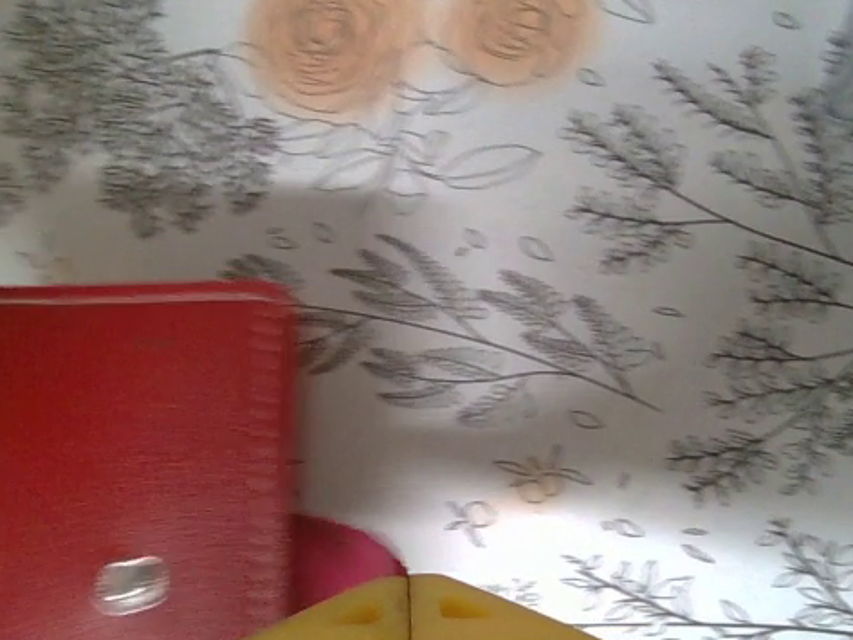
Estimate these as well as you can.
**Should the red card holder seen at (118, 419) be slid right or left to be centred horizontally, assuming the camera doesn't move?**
right

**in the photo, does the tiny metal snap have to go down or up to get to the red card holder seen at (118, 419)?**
up

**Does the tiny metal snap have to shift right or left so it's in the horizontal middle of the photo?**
right

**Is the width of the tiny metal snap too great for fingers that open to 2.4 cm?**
nope

